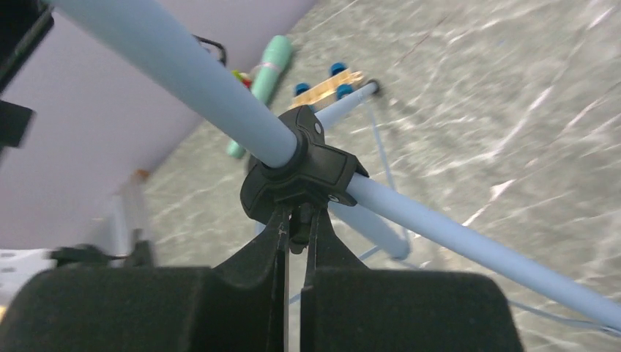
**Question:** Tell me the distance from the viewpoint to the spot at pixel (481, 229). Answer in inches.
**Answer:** Roughly 12.0 in

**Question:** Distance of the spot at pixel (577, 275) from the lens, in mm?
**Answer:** Roughly 255 mm

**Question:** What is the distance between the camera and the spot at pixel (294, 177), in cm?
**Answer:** Roughly 13.5 cm

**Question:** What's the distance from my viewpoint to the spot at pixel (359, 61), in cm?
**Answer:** Roughly 49.4 cm

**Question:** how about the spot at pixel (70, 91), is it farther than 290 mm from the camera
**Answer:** Yes

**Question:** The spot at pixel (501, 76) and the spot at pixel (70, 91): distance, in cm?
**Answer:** Roughly 65.8 cm

